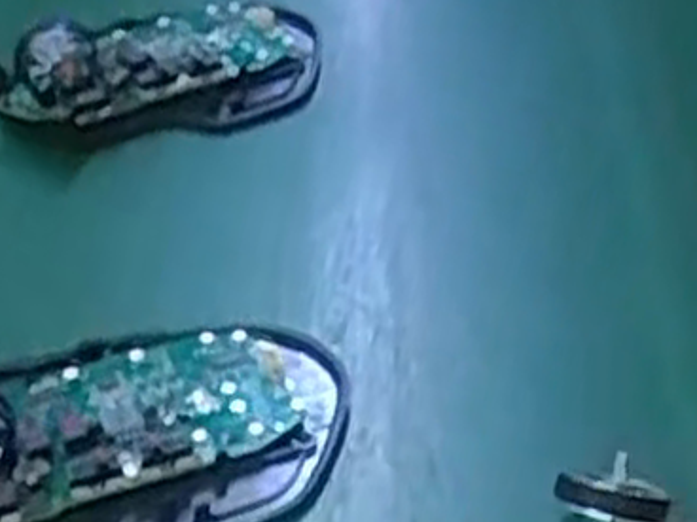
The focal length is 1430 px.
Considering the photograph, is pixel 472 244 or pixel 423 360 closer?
pixel 423 360

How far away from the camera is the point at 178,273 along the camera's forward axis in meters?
0.415

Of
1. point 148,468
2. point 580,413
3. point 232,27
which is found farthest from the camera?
point 232,27

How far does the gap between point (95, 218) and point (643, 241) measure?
6.78 inches

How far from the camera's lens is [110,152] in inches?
18.40

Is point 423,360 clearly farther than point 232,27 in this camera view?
No

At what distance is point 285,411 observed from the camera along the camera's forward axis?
360 millimetres

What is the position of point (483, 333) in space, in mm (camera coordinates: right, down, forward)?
(39, 21, 410)

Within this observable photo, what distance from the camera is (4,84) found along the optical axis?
1.568 feet

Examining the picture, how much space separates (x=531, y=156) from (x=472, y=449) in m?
0.154

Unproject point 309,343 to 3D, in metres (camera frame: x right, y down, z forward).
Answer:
(-0.010, 0.022, 0.390)

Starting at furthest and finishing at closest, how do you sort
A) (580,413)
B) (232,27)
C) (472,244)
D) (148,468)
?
(232,27), (472,244), (580,413), (148,468)

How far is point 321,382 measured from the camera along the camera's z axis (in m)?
0.375

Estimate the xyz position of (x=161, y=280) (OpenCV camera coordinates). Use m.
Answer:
(-0.053, 0.006, 0.410)

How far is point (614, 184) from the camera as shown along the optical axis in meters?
0.476

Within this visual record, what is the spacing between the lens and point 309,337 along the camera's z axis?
0.392m

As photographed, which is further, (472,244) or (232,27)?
(232,27)

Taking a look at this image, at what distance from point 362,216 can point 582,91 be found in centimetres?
12.2

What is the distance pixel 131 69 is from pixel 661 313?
19.5 cm

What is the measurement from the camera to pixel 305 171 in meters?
0.462

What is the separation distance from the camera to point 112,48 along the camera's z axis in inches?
19.76

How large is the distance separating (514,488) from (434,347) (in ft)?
0.198

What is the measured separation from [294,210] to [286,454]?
11.2 centimetres
